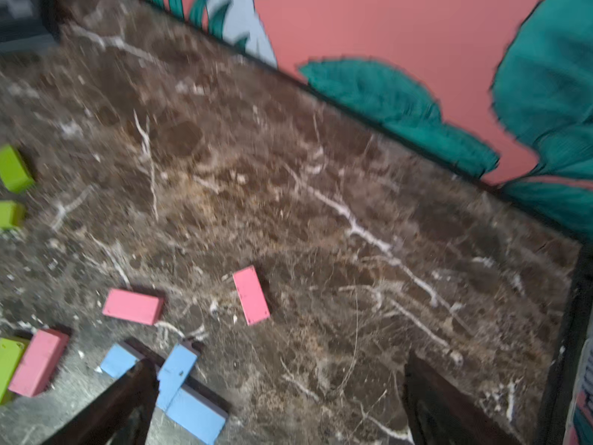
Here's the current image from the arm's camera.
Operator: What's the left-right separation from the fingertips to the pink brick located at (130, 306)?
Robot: left 0.175 metres
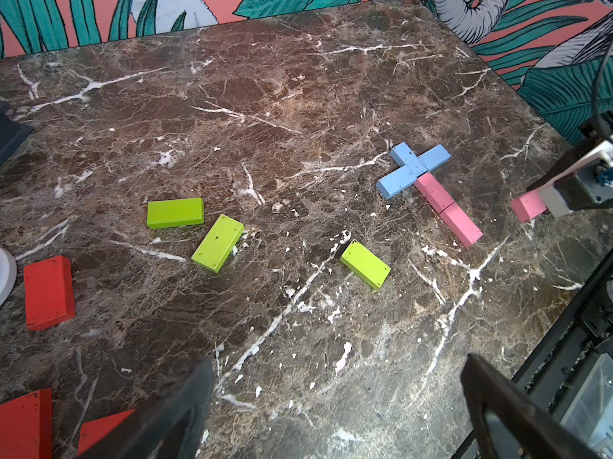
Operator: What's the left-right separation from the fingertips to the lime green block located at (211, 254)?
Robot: left 0.144 metres
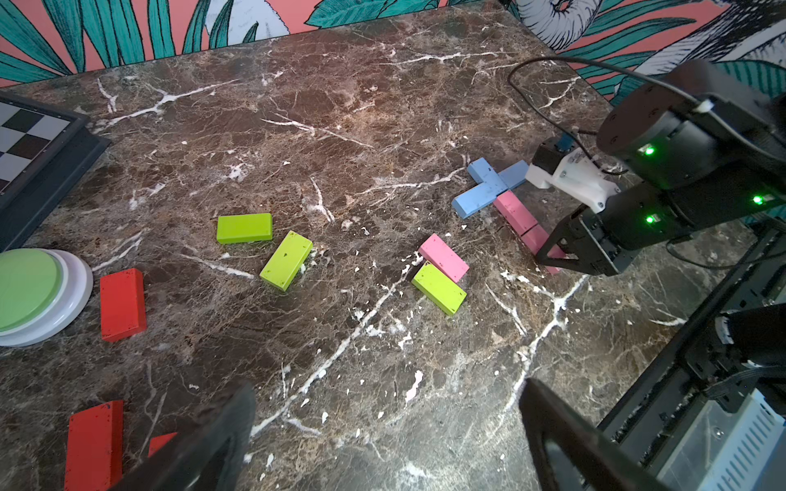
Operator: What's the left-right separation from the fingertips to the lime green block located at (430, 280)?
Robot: right 0.052 metres
